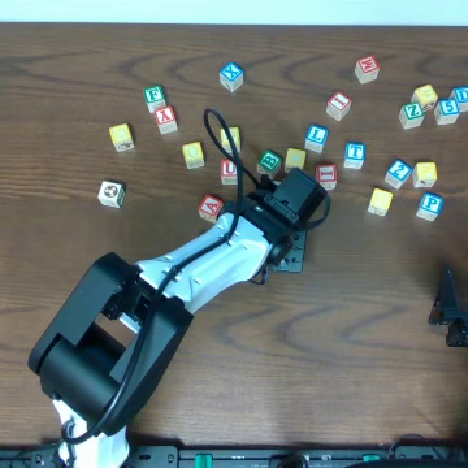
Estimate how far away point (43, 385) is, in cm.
49.9
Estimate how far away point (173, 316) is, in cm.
46.3
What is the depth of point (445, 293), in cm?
72.1
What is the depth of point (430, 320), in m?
0.75
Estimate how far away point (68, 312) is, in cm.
47.7
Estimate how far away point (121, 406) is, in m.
0.46
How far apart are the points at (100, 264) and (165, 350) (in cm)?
8.7
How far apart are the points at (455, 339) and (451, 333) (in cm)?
1.5
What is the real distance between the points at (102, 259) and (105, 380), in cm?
9.6
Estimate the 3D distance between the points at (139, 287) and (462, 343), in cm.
44.2
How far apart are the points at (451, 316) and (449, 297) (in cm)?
2.4
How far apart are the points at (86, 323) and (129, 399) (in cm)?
6.9
